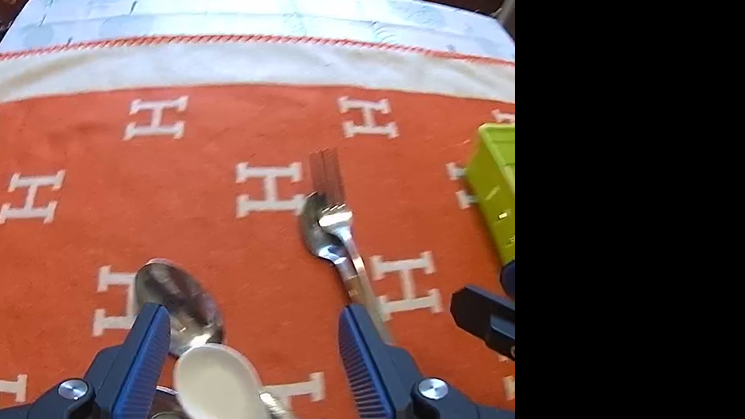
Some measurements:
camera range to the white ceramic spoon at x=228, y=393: 7.7 in
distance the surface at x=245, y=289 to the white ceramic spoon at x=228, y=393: 2.7 in
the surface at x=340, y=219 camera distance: 10.4 in
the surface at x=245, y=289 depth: 9.5 in
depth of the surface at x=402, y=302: 9.6 in
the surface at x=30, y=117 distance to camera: 11.8 in
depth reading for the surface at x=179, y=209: 10.5 in
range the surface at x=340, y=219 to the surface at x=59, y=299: 7.5 in
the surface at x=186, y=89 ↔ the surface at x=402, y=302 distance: 9.4 in
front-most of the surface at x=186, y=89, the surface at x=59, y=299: the surface at x=59, y=299
